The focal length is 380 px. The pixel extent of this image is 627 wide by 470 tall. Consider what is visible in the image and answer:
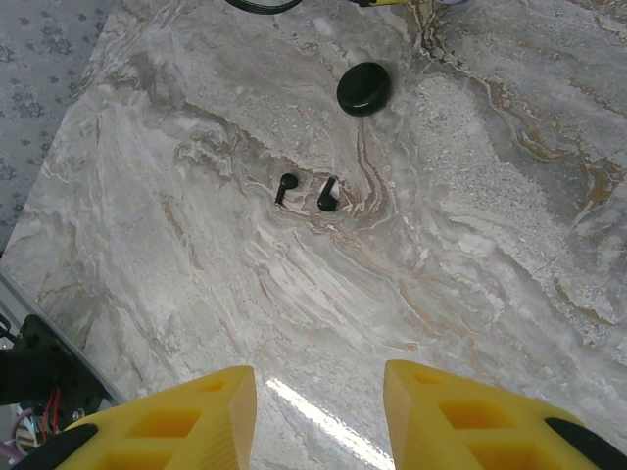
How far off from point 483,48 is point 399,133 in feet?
0.307

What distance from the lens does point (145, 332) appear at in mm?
422

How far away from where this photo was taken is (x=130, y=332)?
17.06 inches

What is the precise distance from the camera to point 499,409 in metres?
0.067

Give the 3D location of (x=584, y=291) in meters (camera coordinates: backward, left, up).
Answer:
(-0.242, -0.172, -0.036)

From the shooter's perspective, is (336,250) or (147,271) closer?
(336,250)

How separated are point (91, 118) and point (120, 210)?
18.8 centimetres

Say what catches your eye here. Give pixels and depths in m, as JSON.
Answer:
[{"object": "earbuds", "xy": [328, 195], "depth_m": 0.343}, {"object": "charging case", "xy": [363, 88], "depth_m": 0.331}]

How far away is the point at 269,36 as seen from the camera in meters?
0.428

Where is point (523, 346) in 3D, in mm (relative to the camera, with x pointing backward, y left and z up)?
(-251, -138, -73)

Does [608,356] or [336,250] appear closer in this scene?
[608,356]

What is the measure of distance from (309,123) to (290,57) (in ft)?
0.291

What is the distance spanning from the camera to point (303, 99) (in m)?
0.386

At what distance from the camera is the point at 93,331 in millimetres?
465

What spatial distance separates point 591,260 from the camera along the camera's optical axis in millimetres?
243

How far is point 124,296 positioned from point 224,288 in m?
0.154

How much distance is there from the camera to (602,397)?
227mm

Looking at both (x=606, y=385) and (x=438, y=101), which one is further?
(x=438, y=101)
